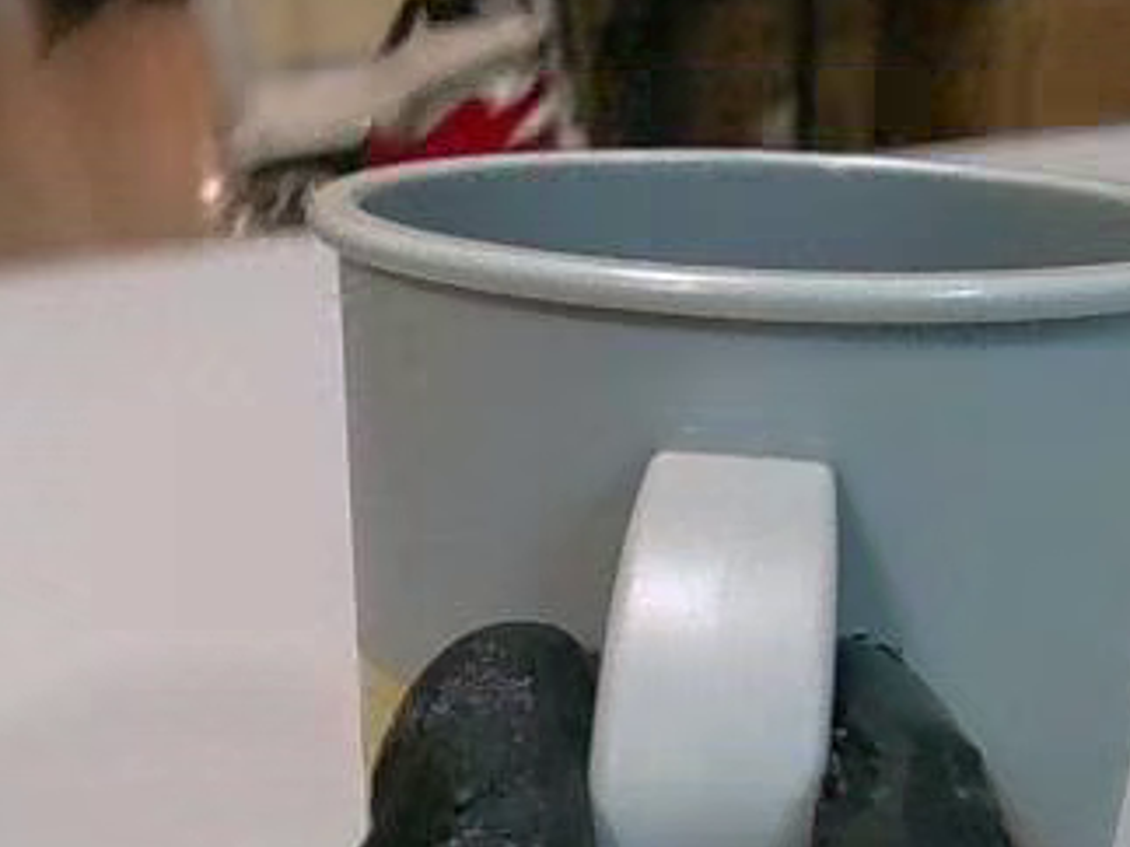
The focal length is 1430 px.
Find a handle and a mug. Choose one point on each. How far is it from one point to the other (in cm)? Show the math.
Handle: pixel (715, 712), depth: about 7.5 cm
Mug: pixel (715, 414), depth: about 10.2 cm
Difference in the image plane: about 1.9 cm
Depth difference = 10.2 - 7.5 = 2.7 cm
Distance = sqrt(difference in the image plane^2 + depth difference^2) = sqrt(1.9^2 + 2.7^2) = 3.3 cm
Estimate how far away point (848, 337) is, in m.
0.097
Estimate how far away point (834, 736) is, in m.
0.077
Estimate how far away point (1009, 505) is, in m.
0.107
